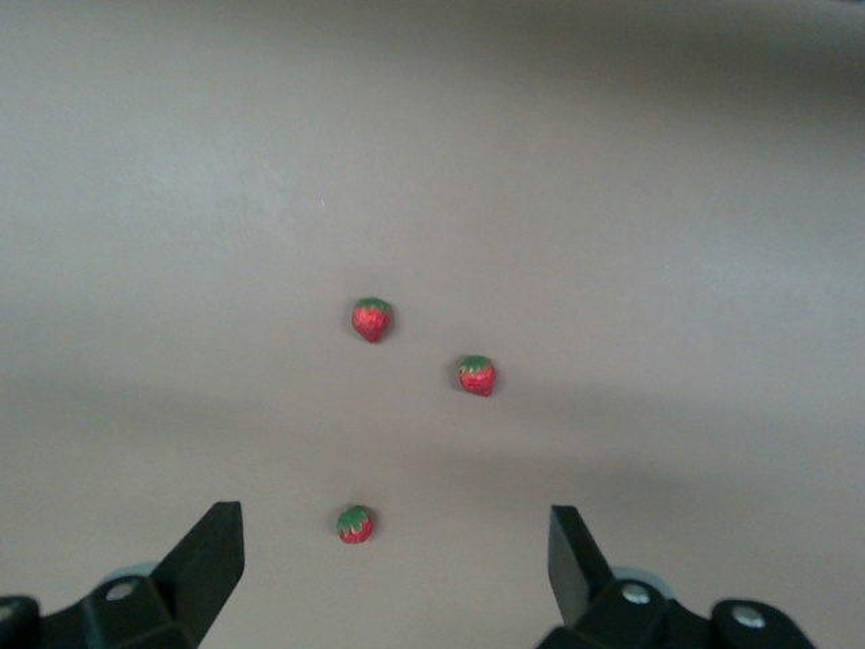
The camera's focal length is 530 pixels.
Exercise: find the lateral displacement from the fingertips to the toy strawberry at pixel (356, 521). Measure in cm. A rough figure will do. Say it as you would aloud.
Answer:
left six centimetres
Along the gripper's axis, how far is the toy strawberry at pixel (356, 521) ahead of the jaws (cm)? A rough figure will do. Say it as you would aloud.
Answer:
twenty-eight centimetres
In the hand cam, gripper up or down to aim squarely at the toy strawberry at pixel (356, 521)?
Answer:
down
